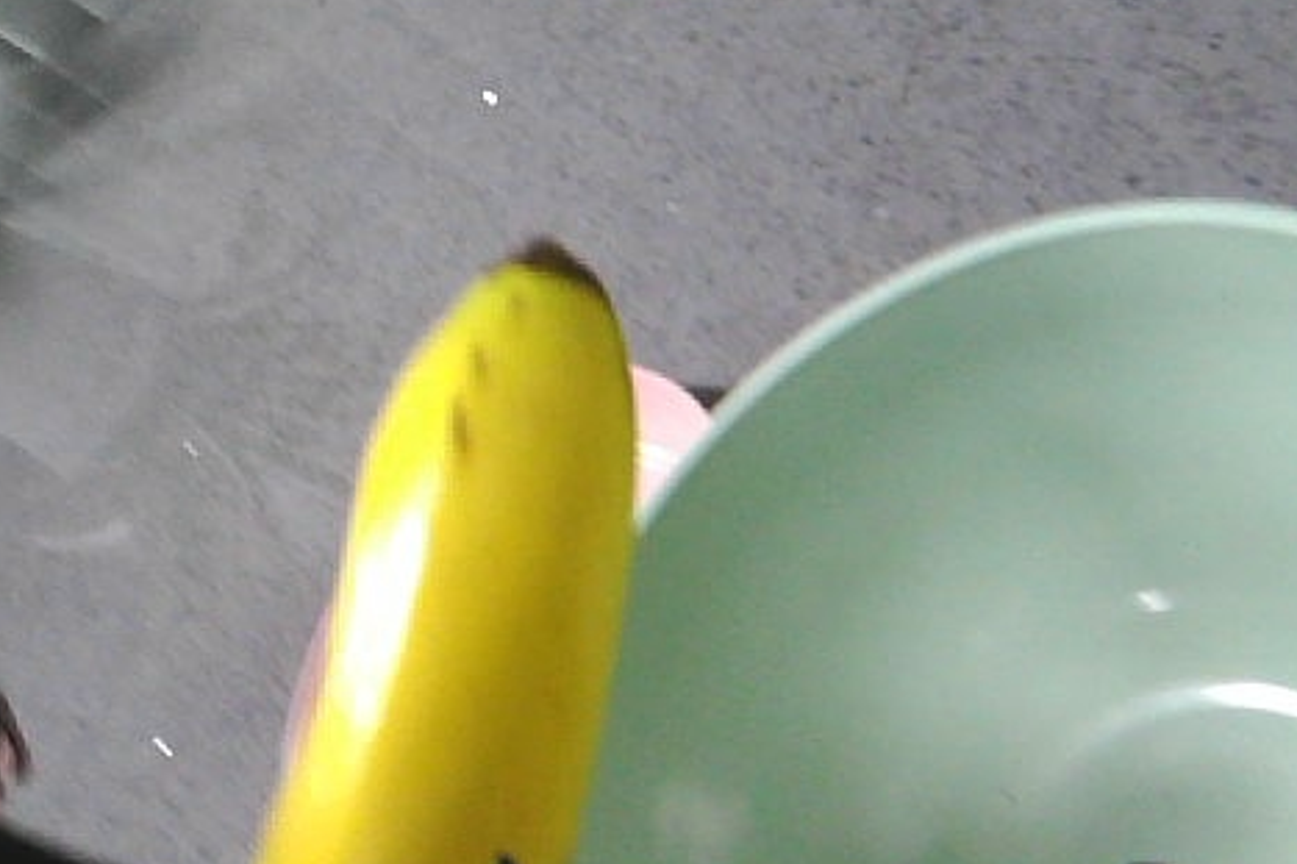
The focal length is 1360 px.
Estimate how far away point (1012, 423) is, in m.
0.256
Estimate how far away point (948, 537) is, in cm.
27.6
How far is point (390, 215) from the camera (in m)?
0.629
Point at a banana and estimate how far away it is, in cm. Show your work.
Pixel: (445, 757)
Edges: (323, 695), (585, 788)
Apparent size = √((585 − 323)² + (788 − 695)²) = 278 px
Physical size ≈ 3.6 cm
Depth = focal length × physical size ÷ apparent size = 1360 × 3.6 ÷ 278 = 17.6 cm
